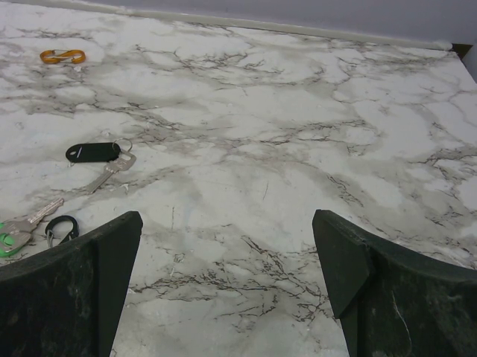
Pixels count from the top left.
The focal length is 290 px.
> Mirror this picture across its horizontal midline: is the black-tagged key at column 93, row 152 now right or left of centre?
Left
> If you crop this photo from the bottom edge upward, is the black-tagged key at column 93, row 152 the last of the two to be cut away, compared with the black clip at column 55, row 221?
Yes
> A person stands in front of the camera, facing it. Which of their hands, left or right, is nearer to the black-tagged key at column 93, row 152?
Right
